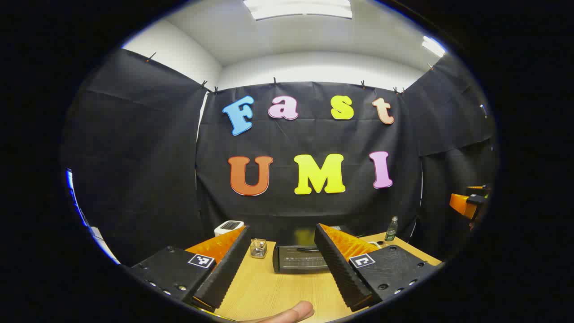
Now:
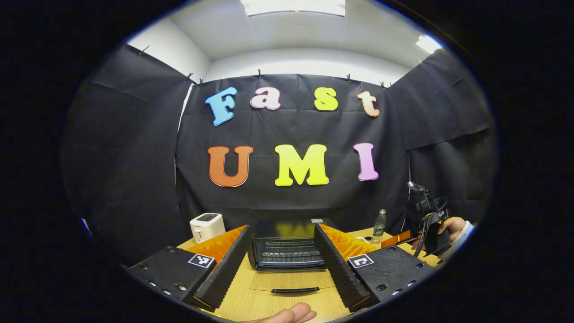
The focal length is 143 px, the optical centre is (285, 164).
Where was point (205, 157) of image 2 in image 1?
[226, 167]
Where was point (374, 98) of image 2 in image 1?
[388, 105]
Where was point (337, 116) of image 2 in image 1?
[353, 125]
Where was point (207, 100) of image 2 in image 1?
[224, 109]
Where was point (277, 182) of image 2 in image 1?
[296, 190]
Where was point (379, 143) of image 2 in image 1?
[393, 151]
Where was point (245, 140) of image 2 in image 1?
[264, 150]
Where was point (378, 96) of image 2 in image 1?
[392, 102]
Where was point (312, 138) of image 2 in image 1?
[329, 148]
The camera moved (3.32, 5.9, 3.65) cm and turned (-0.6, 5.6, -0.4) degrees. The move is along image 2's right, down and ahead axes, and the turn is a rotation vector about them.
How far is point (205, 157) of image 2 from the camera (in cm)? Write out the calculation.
Same point in image 1: (226, 167)
Lens distortion: too large to triangulate
Estimated depth ≈ 84.1 cm
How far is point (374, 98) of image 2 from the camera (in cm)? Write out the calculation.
Same point in image 1: (388, 105)
Lens distortion: too large to triangulate
Estimated depth ≈ 92.0 cm
